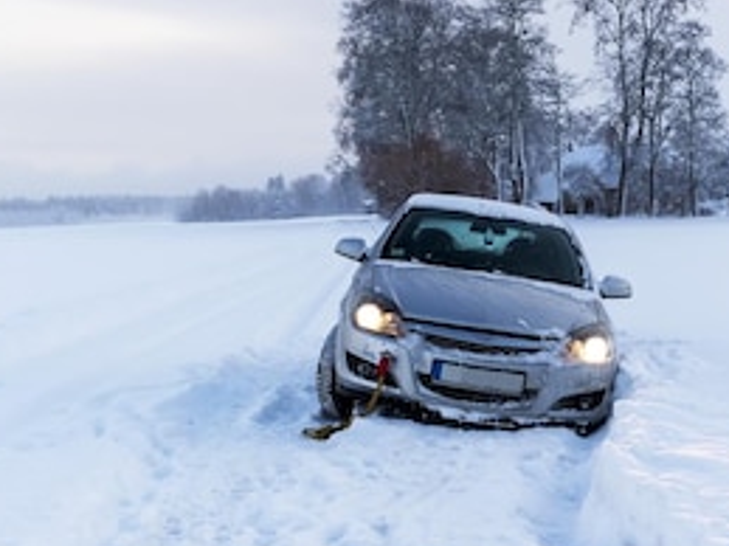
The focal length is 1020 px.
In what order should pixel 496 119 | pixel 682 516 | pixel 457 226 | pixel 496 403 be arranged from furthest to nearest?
pixel 496 119, pixel 457 226, pixel 496 403, pixel 682 516

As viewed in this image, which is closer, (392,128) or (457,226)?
(457,226)

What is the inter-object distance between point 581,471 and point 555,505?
631 mm

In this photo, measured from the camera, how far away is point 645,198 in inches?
2154

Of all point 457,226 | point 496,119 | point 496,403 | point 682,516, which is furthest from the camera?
point 496,119

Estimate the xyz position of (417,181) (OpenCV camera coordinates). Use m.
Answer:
(2.44, -4.09, 45.32)

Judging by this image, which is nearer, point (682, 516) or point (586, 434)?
point (682, 516)

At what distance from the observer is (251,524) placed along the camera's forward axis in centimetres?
533

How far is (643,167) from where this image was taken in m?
51.1

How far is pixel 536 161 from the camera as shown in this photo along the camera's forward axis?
187 feet

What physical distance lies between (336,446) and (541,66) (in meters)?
46.1

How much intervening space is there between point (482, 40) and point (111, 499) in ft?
151

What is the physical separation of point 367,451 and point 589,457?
1447 millimetres

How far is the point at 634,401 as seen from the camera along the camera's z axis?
7.86 m

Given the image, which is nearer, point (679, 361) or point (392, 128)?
point (679, 361)

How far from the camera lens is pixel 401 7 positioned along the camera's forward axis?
51.0 m

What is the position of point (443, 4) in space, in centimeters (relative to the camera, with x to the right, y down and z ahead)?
(406, -1368, 5147)

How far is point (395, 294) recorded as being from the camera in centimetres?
725

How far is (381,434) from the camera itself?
6.97 m

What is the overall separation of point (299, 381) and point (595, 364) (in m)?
3.20

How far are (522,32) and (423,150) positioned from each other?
30.3 feet

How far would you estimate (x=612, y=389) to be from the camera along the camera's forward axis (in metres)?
7.27

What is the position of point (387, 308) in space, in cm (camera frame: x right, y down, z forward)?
(17, 24, 710)
